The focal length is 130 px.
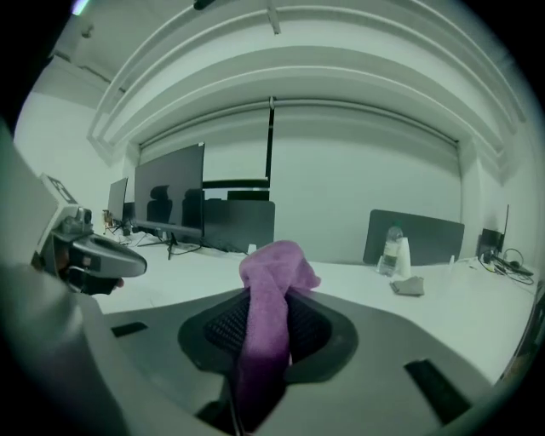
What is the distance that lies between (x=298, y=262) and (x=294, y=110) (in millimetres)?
1032

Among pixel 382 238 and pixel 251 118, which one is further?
pixel 251 118

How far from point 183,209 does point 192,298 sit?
352 millimetres

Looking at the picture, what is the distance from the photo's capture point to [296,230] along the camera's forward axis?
2.604 feet

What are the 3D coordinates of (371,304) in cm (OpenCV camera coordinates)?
(25.8, 21.4, 24.9)

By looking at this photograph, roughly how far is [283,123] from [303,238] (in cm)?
79.4

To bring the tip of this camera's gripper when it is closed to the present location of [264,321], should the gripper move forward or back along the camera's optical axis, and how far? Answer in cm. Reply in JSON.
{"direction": "back", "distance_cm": 3.7}

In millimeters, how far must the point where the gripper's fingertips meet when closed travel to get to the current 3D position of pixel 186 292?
313

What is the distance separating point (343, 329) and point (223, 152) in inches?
42.33

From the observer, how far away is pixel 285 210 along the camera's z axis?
802 mm

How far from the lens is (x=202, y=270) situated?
411 millimetres

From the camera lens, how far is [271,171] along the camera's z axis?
0.80 meters

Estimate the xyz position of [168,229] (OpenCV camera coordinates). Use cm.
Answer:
(-48.3, 3.5, 50.3)

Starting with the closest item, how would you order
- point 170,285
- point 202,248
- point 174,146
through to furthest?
point 170,285 < point 202,248 < point 174,146

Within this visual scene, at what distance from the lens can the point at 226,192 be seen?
2.941 ft

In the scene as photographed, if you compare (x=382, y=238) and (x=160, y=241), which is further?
(x=160, y=241)

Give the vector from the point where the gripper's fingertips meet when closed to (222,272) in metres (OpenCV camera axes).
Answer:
(-0.166, 0.122, 0.311)

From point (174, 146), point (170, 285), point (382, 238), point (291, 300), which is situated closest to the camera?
point (291, 300)

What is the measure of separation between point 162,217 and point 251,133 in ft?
2.55

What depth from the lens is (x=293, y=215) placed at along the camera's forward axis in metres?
0.79

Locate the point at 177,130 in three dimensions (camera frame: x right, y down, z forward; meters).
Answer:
(-0.937, -0.905, 0.945)

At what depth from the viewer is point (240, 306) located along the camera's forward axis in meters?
0.08

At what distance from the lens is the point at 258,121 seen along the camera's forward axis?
786 mm

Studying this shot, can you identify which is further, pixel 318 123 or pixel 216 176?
pixel 216 176

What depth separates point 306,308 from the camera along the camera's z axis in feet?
0.23

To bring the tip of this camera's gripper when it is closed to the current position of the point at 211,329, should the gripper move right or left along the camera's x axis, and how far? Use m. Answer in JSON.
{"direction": "left", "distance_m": 0.024}

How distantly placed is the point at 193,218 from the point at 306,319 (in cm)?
51.6
